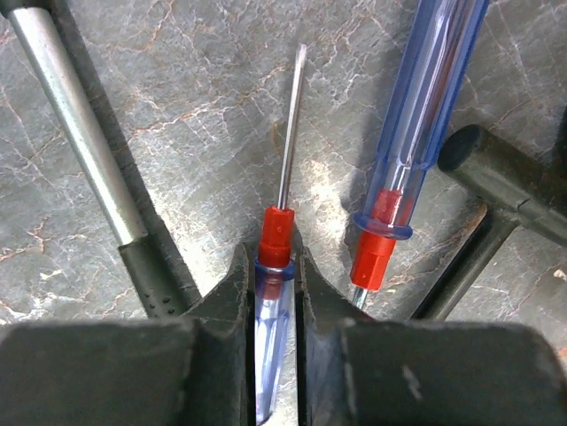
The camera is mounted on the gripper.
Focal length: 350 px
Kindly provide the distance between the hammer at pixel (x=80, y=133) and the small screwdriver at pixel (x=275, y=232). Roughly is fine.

~3 inches.

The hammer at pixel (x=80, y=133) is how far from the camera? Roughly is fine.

~5 inches.

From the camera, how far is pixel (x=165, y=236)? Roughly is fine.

~6 inches.

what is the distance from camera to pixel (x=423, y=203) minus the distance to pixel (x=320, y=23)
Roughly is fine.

~1 inch.

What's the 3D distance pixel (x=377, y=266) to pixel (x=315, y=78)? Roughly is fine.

~3 inches.

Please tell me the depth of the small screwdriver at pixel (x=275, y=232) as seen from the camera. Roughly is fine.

~5 inches.

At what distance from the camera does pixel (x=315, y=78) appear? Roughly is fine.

~5 inches.

